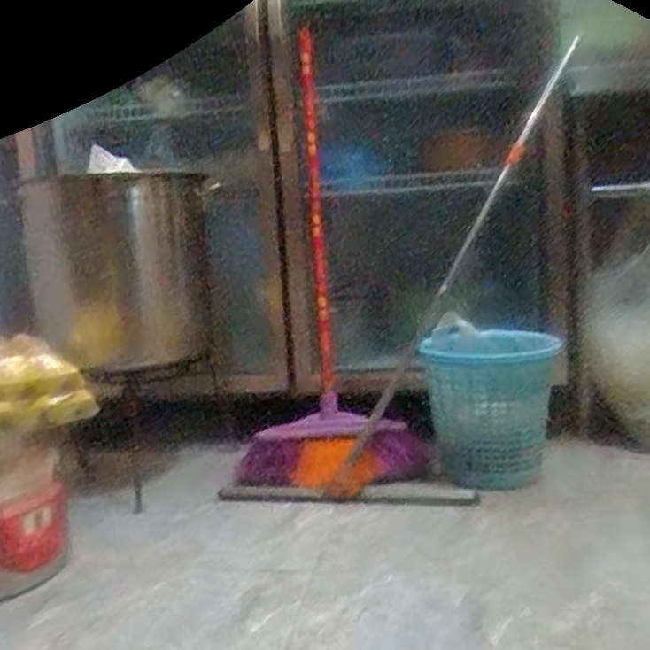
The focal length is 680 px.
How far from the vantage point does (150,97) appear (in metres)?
1.603

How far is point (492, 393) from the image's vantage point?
1.212 meters

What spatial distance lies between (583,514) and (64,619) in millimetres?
838

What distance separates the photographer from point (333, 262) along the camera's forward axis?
1.532 meters

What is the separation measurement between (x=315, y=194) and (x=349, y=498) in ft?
2.030

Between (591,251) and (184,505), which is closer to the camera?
(184,505)

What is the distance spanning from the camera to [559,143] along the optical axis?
159.8 cm

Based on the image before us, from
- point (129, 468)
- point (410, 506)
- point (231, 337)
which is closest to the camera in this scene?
point (410, 506)

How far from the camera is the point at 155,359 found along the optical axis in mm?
1299

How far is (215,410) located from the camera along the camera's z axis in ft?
4.935

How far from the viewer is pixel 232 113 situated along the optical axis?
1.517m

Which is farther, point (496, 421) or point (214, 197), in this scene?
point (214, 197)

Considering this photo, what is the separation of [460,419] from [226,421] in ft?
1.694

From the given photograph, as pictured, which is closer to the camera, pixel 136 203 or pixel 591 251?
pixel 136 203

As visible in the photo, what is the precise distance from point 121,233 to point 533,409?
834 millimetres

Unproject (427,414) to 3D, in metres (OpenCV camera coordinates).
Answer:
(0.202, 0.177, 1.337)

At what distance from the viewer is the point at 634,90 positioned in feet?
3.979

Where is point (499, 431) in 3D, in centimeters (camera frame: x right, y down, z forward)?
(31.8, 19.4, 123.2)

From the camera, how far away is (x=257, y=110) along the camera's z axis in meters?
1.483

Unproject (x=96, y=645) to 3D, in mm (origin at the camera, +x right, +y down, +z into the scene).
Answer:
(-285, 400, 847)

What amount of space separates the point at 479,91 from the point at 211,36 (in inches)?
24.01

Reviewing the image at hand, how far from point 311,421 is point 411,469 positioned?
0.731ft

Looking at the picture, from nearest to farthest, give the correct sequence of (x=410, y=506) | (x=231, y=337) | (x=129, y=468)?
1. (x=410, y=506)
2. (x=129, y=468)
3. (x=231, y=337)
